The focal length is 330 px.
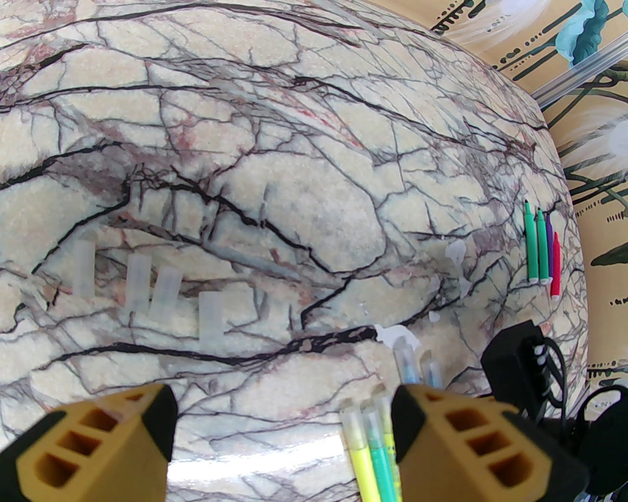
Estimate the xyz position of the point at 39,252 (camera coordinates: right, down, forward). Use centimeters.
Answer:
(-16.5, 0.8, 17.1)

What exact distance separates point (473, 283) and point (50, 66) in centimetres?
46.1

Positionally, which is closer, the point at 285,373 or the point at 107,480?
the point at 107,480

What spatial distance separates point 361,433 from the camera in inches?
8.17

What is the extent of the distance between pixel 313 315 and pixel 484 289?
209mm

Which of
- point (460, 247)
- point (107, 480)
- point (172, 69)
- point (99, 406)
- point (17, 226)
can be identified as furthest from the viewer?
point (460, 247)

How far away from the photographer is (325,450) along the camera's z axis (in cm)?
20.7

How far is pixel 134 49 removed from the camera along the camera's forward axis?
227 mm

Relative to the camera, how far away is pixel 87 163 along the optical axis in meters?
0.20

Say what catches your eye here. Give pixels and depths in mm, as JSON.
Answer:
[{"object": "marble table", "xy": [314, 161], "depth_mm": 259}]

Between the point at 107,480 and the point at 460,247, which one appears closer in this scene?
the point at 107,480

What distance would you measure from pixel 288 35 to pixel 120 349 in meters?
0.32

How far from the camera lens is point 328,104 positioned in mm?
281

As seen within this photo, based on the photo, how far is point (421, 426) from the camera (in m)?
0.07

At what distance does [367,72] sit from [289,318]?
26.9 centimetres

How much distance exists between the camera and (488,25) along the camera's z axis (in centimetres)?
40.2

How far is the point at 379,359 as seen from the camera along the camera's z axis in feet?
0.78

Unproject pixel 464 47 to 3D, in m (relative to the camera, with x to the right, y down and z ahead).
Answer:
(0.354, -0.381, 0.477)
